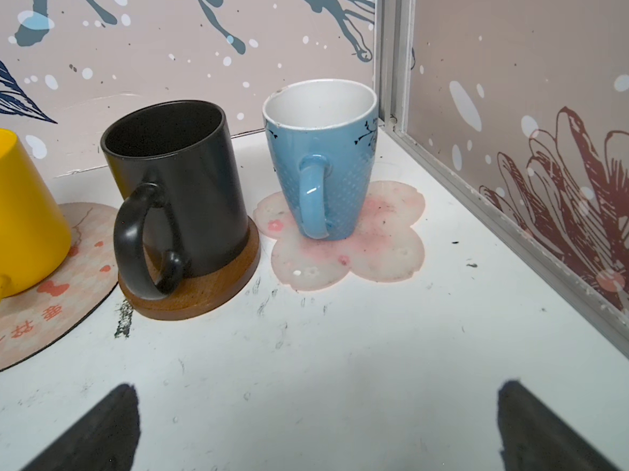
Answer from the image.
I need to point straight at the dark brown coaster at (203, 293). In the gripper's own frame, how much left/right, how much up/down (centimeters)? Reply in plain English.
The sideways and vertical offset from the gripper's axis to the dark brown coaster at (203, 293) is 7.8 centimeters to the left and 8.6 centimeters down.
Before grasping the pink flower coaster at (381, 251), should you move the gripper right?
Yes.
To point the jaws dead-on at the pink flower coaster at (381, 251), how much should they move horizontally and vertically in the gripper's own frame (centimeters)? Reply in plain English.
The sideways and vertical offset from the gripper's axis to the pink flower coaster at (381, 251) is 5.3 centimeters to the right and 7.9 centimeters down.
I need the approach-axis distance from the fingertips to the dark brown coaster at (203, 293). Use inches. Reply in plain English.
The along-axis distance from the fingertips to the dark brown coaster at (203, 293) works out to 5.4 inches.
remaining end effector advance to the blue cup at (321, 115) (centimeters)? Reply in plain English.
Along the gripper's pointing direction, the blue cup at (321, 115) lies ahead of the fingertips by 22.6 centimeters.
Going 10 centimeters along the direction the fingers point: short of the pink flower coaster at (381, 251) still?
Yes.
